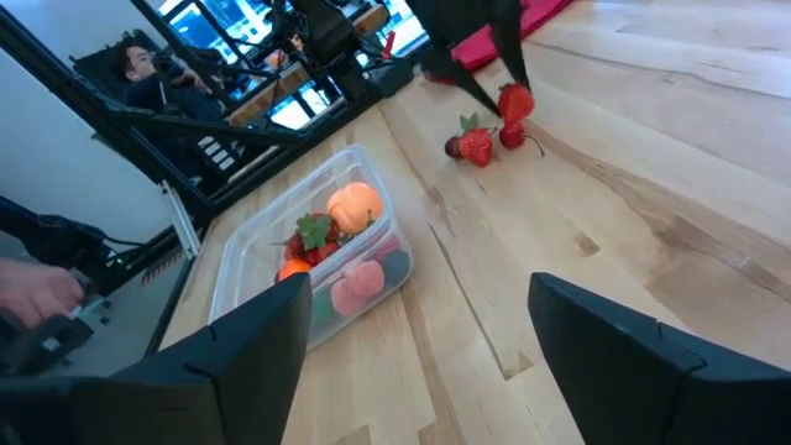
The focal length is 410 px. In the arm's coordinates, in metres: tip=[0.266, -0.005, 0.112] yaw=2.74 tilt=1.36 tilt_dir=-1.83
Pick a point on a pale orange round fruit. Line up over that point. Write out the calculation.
Pale orange round fruit: pixel (352, 203)
Spot straight below the gripper: below the image
Gap right in the image ≈ -0.108 m
Gap up in the image ≈ 0.236 m
Image right, in the arm's axes = (cos(yaw), sin(yaw)) = (cos(2.74), sin(2.74)) = (-0.920, 0.391)
Image up, in the arm's axes = (-sin(yaw), cos(yaw)) = (-0.391, -0.920)
Move = gap right × image right + gap up × image up = -0.108 × (-0.920, 0.391) + 0.236 × (-0.391, -0.920) = (0.007, -0.259) m
New position = tip + move = (0.266, -0.005) + (0.007, -0.259) = (0.273, -0.264) m
Distance to move = √(0.007² + (-0.259)²) = 0.259 m
Lined up before moving (within 0.02 m)? 0.259 ≥ 0.02, so no
